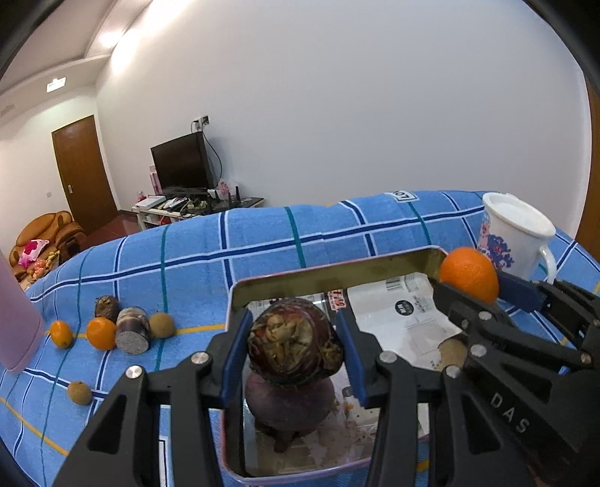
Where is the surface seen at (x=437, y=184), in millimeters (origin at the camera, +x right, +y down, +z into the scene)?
(710, -355, 931)

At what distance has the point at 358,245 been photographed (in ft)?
0.782

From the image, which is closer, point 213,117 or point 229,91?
point 229,91

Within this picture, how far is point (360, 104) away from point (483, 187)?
0.732 metres

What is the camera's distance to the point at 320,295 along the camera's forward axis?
0.212 meters

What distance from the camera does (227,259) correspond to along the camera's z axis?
0.781 ft

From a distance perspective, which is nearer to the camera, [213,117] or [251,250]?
[251,250]

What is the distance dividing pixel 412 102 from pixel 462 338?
1.105m

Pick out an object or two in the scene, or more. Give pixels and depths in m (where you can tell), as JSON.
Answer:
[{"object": "metal tin tray", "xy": [337, 271], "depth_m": 0.202}, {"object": "dark purple mangosteen", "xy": [294, 343], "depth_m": 0.092}, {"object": "blue checked cloth", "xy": [195, 270], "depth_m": 0.234}, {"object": "orange", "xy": [469, 273], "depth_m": 0.106}, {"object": "pink container", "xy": [14, 321]}]

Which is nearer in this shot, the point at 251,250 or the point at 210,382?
the point at 210,382

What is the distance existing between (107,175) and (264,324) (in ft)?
14.713

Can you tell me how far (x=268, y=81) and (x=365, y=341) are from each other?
4.749ft

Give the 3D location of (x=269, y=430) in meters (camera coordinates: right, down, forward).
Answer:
(-0.015, 0.111, 0.114)

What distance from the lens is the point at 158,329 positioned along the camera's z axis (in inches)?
7.28

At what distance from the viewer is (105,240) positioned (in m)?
2.511

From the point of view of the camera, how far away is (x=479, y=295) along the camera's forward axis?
10.1cm

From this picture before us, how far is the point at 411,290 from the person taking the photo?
0.689 ft

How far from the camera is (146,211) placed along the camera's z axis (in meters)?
1.765
